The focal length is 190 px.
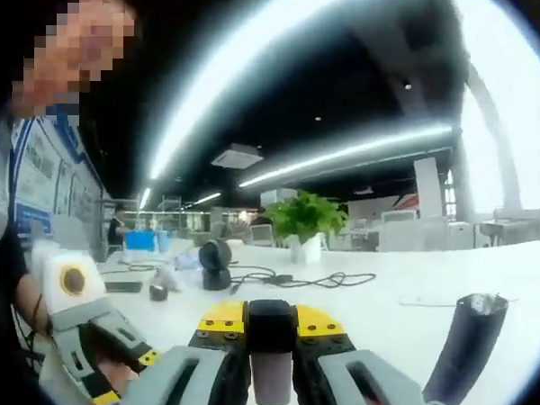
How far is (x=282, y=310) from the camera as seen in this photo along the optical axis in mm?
88

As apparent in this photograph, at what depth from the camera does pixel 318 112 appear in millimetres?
2843

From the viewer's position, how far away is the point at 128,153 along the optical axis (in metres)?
3.526

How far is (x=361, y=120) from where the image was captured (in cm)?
287.2

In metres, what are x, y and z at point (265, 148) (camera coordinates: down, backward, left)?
(-1.203, -4.101, 0.114)

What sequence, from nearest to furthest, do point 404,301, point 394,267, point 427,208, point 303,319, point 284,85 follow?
point 303,319
point 404,301
point 394,267
point 284,85
point 427,208

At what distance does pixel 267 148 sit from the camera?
412.9 centimetres

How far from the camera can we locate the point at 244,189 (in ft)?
18.676

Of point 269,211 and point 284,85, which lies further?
point 284,85

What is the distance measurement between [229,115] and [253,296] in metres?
3.145

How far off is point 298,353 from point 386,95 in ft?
10.507

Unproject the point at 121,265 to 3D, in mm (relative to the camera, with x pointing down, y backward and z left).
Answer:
(279, -653, 694)

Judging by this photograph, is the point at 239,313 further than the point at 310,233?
No

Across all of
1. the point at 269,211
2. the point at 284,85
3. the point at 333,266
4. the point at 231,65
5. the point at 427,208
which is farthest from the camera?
the point at 427,208

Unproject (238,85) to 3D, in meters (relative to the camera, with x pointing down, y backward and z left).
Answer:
(-1.647, -2.308, 0.463)

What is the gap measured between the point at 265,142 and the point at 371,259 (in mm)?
3523

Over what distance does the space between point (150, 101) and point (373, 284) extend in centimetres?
338.2

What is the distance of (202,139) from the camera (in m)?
3.661

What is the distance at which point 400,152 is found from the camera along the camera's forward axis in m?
3.451

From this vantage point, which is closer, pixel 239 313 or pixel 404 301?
pixel 239 313

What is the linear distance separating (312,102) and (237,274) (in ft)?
9.172

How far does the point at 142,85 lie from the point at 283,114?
7.669 ft

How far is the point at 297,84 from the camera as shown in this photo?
7.427ft
